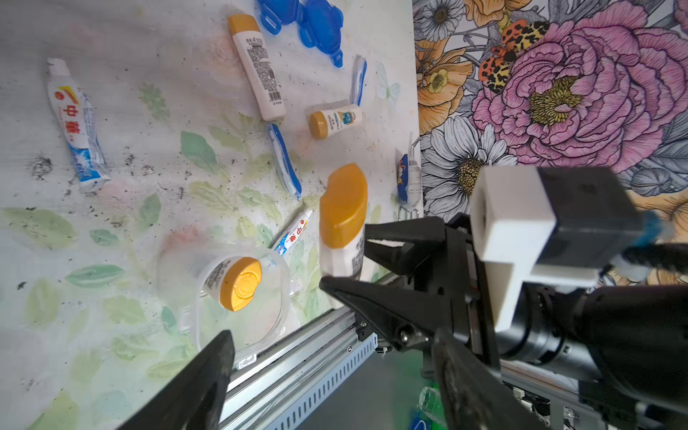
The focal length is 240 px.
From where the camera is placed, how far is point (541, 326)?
0.157 m

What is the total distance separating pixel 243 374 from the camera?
31.4cm

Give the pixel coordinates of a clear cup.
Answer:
(178, 283)

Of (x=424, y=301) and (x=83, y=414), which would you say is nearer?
(x=424, y=301)

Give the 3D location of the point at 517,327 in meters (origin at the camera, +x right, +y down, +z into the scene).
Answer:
(0.118, 0.073, 0.157)

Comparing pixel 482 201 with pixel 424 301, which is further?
pixel 424 301

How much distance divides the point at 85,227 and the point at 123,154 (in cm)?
7.0

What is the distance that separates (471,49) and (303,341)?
79.4cm

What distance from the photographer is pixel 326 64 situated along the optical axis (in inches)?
17.31

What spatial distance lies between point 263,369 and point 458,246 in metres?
0.317

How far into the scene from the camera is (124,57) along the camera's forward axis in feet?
0.772

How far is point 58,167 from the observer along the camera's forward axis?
204mm

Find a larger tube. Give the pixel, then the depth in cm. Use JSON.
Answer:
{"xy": [76, 123], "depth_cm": 20.1}

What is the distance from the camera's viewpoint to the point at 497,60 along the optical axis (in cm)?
62.5

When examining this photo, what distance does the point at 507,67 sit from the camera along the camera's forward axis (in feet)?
2.007

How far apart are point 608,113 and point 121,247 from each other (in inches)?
33.31

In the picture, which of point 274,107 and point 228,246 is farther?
point 274,107

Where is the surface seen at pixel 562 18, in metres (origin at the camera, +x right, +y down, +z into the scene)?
(0.503, -0.394, 0.534)

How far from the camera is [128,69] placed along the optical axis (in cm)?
23.7
